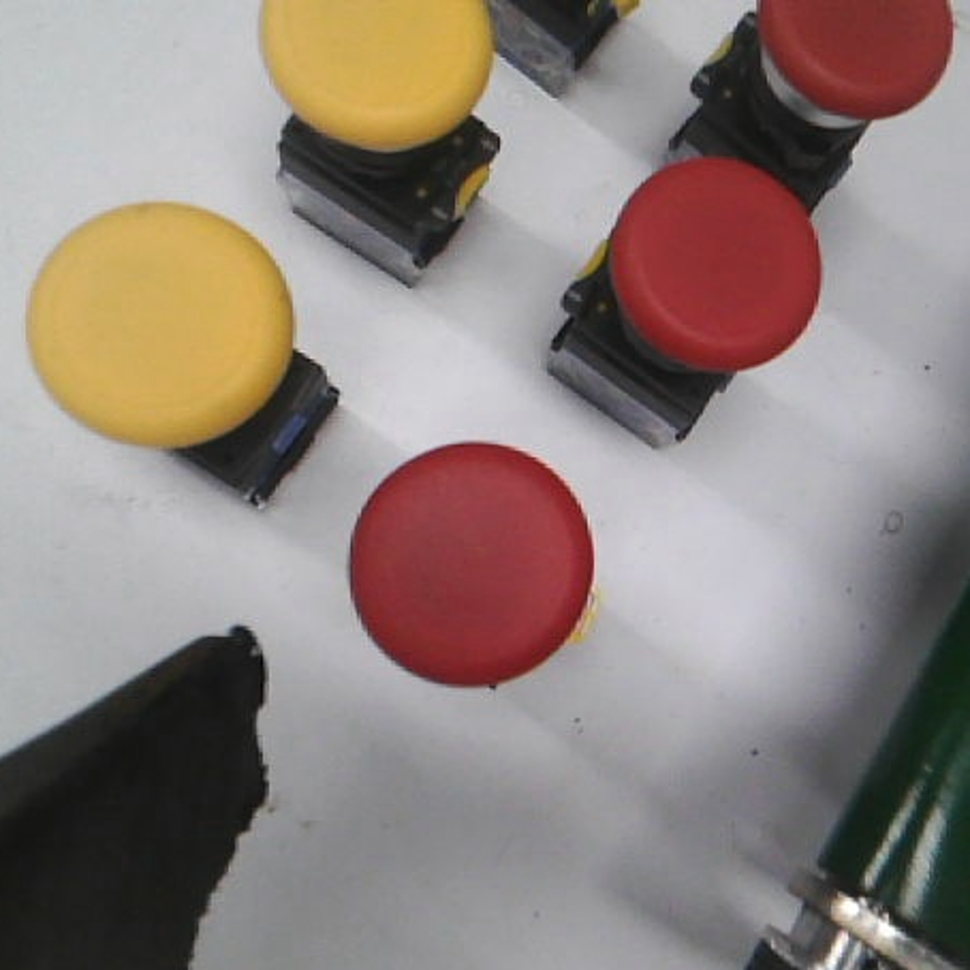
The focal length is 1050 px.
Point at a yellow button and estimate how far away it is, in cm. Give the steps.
Location: (161, 308)
Opposite edges: (160, 204), (160, 445)
Size in pixels = 445 - 204 = 241 px
Real size ≈ 3.8 cm
Depth = focal length * real size / size in pixels = 1050 * 3.8 / 241 = 16.6 cm
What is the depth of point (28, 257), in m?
0.229
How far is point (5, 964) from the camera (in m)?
0.064
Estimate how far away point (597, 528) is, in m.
0.246
